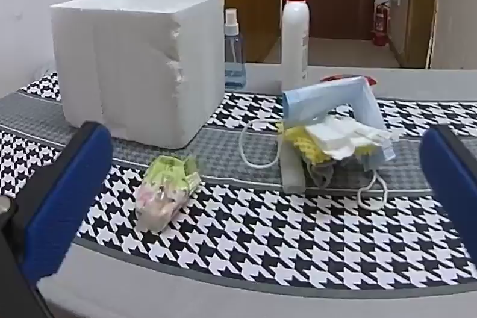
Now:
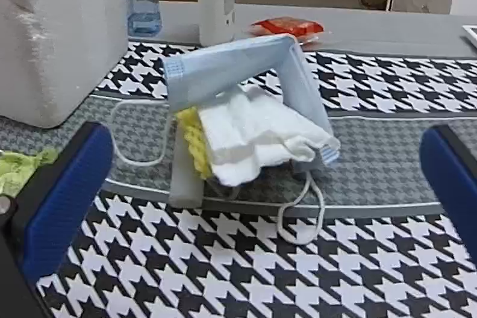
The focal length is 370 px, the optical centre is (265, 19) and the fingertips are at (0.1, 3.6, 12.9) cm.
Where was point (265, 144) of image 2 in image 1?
[356, 137]
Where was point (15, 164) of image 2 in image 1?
[169, 165]
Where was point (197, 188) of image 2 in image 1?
[302, 179]
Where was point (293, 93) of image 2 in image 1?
[364, 117]
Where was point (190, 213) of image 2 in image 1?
[297, 196]
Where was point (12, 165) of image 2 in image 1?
[167, 166]
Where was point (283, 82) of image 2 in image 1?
[358, 111]
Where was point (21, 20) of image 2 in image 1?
[170, 66]
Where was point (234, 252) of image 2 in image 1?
[330, 216]
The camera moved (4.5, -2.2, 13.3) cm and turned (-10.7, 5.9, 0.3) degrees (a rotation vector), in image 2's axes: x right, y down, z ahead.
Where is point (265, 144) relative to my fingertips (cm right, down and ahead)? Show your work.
Match in image 1: (356, 137)
Lens distortion: small
With the camera's turn undone = (356, 137) rotated by (10.7, -5.9, -0.3) degrees = (314, 62)
Parallax in y = 62 - 144 = -82 px
Pixels from centre = 62 - 19 = 43 px
Depth = (focal length * move down - pixels from centre * move ahead) / parallax = (370 * (-2.2) - 43 * 13.3) / (-82) = (-814 - 571.9) / (-82) = -1385.9 / (-82) = 16.9 cm
Right of the camera: about 0.0 cm
Down from the camera: about 6.0 cm
Offset = (right, down, depth) - fingertips = (0.0, 6.0, 16.9) - (0.1, 3.6, 12.9) = (-0.1, 2.4, 4.0) cm
Is that point where the fingertips would close? no
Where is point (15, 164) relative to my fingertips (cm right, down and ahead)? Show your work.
Match in image 1: (169, 165)
Lens distortion: too large to triangulate
Estimated depth: about 19.0 cm
Right of the camera: about -16.6 cm
Down from the camera: about 9.6 cm
Offset = (right, down, depth) - fingertips = (-16.6, 9.6, 19.0) - (0.1, 3.6, 12.9) = (-16.7, 6.0, 6.1) cm
Is that point where the fingertips would close? no
